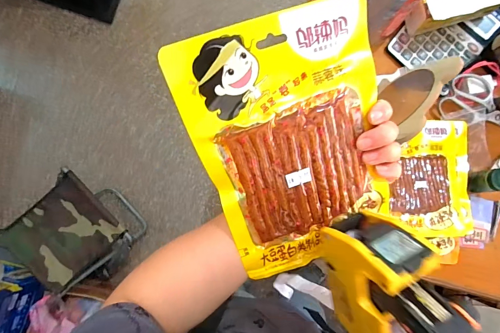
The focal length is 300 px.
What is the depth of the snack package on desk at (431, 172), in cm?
58.0
